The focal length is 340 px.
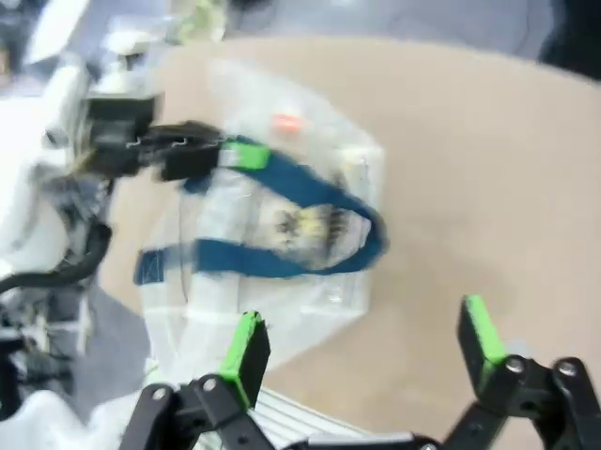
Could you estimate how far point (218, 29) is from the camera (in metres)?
1.714

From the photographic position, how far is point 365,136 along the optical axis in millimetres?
488

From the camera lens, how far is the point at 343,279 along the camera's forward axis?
0.486 meters

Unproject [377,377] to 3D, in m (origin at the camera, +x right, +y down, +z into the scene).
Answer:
(0.113, 0.216, 0.463)

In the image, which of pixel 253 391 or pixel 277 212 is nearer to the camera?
pixel 253 391

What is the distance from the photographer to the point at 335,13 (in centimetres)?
148.9

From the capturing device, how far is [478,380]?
0.304ft

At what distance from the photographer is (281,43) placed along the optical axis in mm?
541

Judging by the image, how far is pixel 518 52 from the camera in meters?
1.192

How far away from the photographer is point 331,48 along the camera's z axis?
1.681 ft

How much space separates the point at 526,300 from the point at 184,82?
0.709 m

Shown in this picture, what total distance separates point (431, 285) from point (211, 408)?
42.2 centimetres

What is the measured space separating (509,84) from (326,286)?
1.397 ft

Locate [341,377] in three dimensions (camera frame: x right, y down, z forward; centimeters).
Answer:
(6.0, 22.0, 47.8)

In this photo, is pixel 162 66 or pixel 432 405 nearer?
pixel 432 405

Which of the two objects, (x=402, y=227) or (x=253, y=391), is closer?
(x=253, y=391)

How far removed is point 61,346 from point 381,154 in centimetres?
226.6

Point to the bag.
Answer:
[283, 207]
